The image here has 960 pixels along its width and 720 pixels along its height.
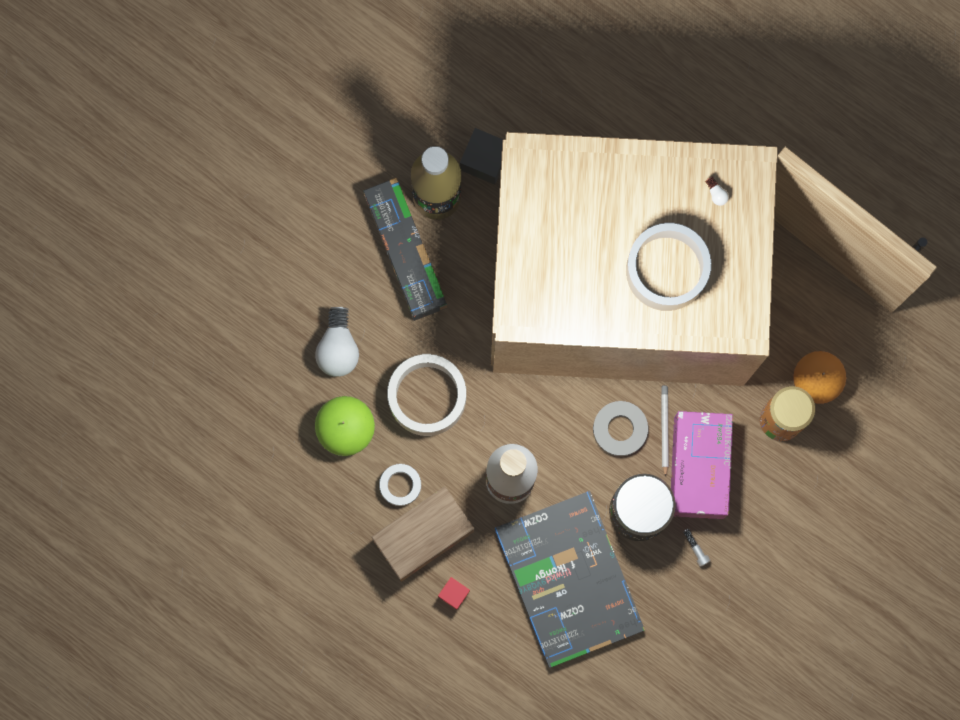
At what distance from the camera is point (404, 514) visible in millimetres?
3419

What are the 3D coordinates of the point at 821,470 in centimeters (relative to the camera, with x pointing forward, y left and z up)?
(349.0, -41.9, -13.6)

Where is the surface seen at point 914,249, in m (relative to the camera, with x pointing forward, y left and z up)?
(3.226, -0.493, 0.125)

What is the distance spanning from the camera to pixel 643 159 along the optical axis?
10.622 ft

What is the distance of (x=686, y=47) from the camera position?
355.6 centimetres

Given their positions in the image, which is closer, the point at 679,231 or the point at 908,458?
the point at 679,231

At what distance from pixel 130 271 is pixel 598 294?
2.104ft

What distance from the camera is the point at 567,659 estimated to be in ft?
11.296

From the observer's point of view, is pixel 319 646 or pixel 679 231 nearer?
pixel 679 231

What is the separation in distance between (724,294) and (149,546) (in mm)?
787

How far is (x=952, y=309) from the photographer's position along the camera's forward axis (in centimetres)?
351.6

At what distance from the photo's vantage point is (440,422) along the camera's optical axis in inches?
135.69

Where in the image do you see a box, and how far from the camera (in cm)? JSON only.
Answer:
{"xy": [405, 249], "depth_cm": 348.2}

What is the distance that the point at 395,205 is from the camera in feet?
11.447

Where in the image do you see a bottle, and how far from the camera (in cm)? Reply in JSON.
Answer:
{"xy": [436, 184], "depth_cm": 335.8}

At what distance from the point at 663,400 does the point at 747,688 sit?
36.5cm

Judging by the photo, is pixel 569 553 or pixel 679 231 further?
pixel 569 553

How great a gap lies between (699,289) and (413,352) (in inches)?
18.63

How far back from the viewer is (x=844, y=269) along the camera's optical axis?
3.490 meters
